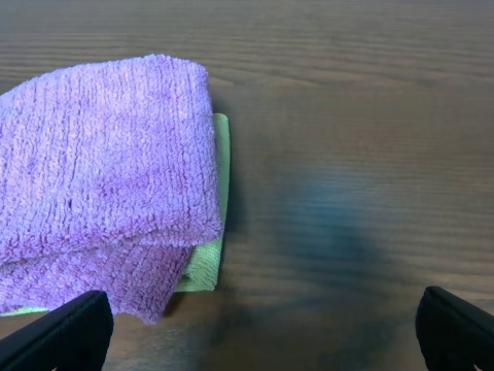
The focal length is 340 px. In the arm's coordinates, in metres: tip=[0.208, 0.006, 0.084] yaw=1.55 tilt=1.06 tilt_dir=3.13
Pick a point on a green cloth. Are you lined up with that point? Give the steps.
Green cloth: pixel (199, 278)
Spot straight below the gripper: (256, 354)
Error right in the picture ≈ -0.032 m
Error up in the picture ≈ 0.037 m
Picture right, in the arm's axes = (cos(yaw), sin(yaw)) = (cos(1.55), sin(1.55)) = (0.021, 1.000)
Picture up, in the arm's axes = (-sin(yaw), cos(yaw)) = (-1.000, 0.021)
Move = error right * picture right + error up * picture up = -0.032 * (0.021, 1.000) + 0.037 * (-1.000, 0.021) = (-0.038, -0.031) m
Goal = tip + move = (0.208, 0.006) + (-0.038, -0.031) = (0.170, -0.025) m
Distance to move = sqrt((-0.038)^2 + (-0.031)^2) = 0.049 m
Lined up (within 0.02 m)? 0.049 >= 0.02, so no
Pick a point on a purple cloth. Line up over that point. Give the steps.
Purple cloth: pixel (73, 189)
Spot straight below the gripper: (256, 354)
Error right in the picture ≈ -0.089 m
Error up in the picture ≈ 0.064 m
Picture right, in the arm's axes = (cos(yaw), sin(yaw)) = (cos(1.55), sin(1.55)) = (0.021, 1.000)
Picture up, in the arm's axes = (-sin(yaw), cos(yaw)) = (-1.000, 0.021)
Move = error right * picture right + error up * picture up = -0.089 * (0.021, 1.000) + 0.064 * (-1.000, 0.021) = (-0.066, -0.088) m
Goal = tip + move = (0.208, 0.006) + (-0.066, -0.088) = (0.142, -0.082) m
Distance to move = sqrt((-0.066)^2 + (-0.088)^2) = 0.110 m
Lined up before the move (within 0.02 m)? 0.110 >= 0.02, so no
